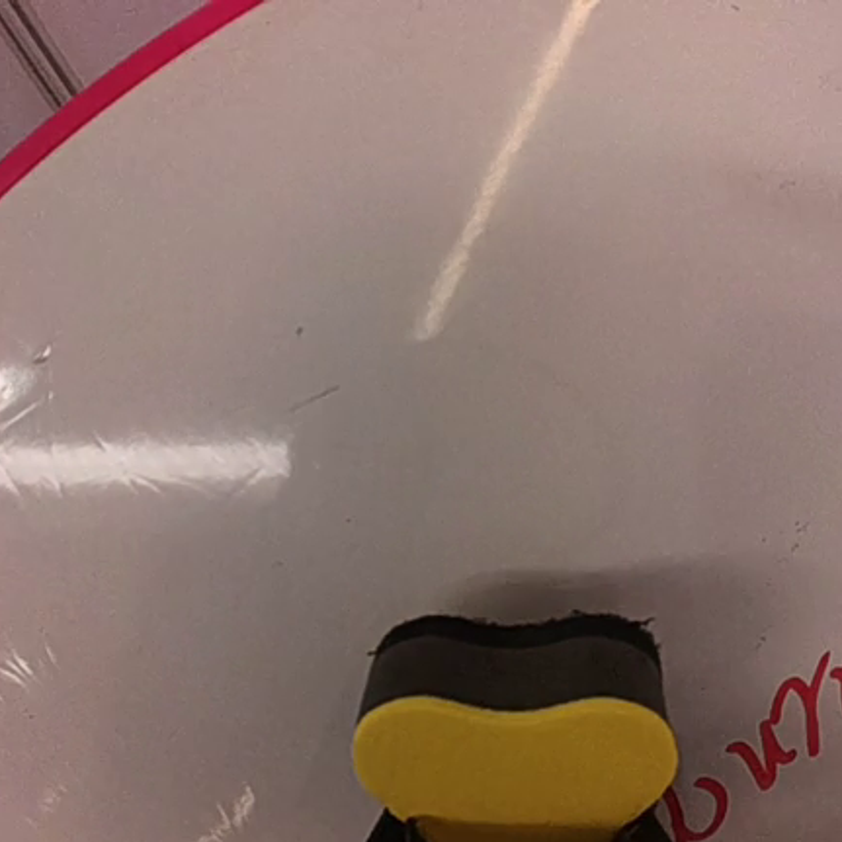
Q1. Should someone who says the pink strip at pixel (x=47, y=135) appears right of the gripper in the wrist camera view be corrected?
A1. Yes.

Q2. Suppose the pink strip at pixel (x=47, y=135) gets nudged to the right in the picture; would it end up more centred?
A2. Yes.

